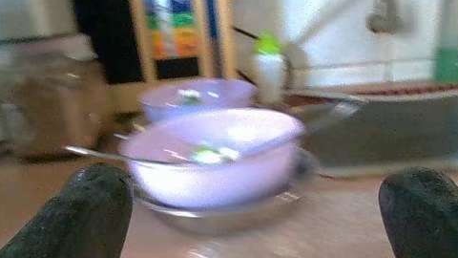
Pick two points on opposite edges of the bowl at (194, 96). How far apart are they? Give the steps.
Real size: about 14.7 cm
Opposite edges: (141, 106), (254, 86)
Size in pixels = sqrt((254 - 141)^2 + (106 - 86)^2) = 115 px
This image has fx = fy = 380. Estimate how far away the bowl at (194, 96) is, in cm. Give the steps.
Depth = focal length * real size / size in pixels = 380 * 14.7 / 115 = 48.6 cm
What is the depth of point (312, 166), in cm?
32.1
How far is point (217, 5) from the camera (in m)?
0.540
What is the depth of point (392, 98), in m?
0.643
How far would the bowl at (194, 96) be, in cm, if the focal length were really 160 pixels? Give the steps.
Depth = focal length * real size / size in pixels = 160 * 14.7 / 115 = 20.5 cm
